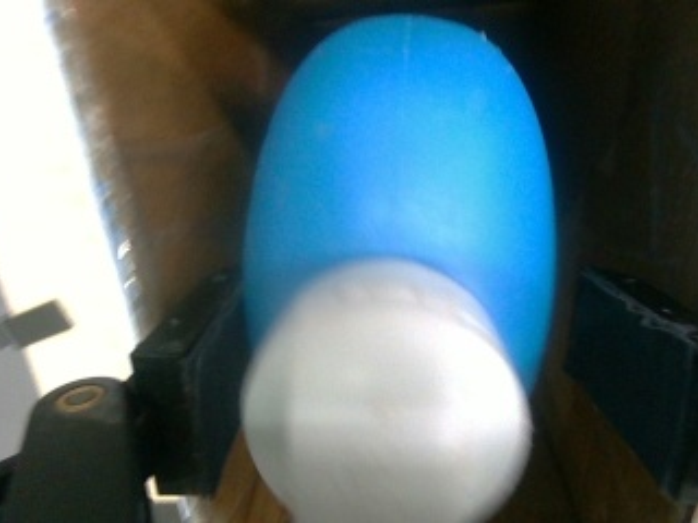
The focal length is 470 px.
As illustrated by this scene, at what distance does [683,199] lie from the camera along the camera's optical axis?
8.5 centimetres

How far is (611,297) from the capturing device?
7.8 centimetres

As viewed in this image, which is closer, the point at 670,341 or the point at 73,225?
the point at 670,341

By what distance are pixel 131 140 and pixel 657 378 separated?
8.6cm

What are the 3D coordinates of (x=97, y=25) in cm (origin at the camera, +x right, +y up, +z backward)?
(-3.4, 3.2, -6.4)

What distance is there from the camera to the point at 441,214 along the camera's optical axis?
0.217 feet

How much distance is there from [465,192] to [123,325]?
27.2cm

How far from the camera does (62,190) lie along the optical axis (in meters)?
0.256

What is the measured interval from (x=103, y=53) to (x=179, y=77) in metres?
0.022

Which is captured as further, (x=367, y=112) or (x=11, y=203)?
(x=11, y=203)

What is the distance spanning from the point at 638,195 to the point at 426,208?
5.0 centimetres

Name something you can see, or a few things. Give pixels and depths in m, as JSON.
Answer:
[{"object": "blue bottle", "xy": [402, 184], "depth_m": 0.066}, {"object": "white cap", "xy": [387, 393], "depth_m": 0.056}]

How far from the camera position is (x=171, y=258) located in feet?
0.250

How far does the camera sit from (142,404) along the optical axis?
64 millimetres

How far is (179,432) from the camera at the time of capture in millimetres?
65

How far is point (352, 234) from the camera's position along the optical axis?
67mm

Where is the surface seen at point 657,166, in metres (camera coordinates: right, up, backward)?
(0.063, 0.019, -0.093)

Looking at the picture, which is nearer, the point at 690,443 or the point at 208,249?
the point at 690,443
